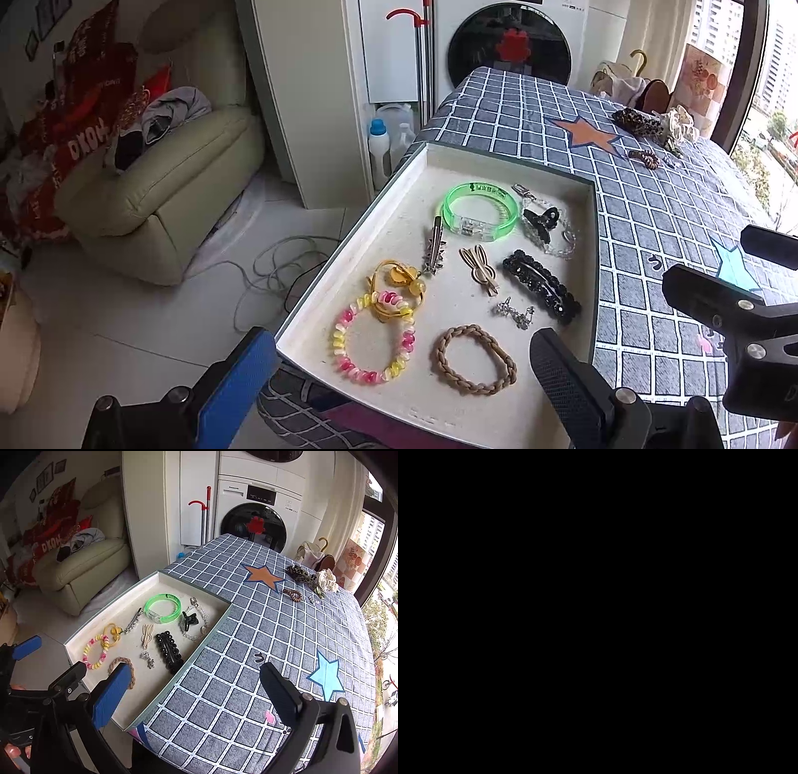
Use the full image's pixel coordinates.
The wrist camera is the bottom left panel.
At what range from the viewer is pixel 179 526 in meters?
1.003

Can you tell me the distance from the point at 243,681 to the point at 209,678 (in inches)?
2.26

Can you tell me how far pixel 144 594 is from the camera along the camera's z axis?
14.15 inches

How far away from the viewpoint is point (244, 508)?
0.785 meters

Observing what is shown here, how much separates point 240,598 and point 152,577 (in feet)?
0.730

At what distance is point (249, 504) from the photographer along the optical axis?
2.458 feet

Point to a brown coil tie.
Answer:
(293, 594)

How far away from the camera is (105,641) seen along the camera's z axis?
0.250m

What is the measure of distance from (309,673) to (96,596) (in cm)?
144.8

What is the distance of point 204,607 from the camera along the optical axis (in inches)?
12.96

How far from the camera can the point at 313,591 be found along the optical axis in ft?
1.320

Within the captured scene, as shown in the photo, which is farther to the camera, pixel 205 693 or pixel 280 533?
pixel 280 533

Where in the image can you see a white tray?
[214, 622]

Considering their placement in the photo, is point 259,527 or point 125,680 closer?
point 125,680

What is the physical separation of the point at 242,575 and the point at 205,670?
0.303 m

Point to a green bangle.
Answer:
(163,607)

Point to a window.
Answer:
(380, 575)

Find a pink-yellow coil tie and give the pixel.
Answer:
[95,651]

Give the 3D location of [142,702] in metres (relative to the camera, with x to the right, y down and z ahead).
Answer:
(-0.081, 0.127, 0.204)

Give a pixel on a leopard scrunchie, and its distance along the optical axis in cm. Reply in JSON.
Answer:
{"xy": [299, 574], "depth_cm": 40.6}

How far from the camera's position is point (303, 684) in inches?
8.59

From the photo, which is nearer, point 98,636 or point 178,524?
point 98,636

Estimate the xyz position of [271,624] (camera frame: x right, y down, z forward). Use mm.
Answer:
(169, 9, 309)
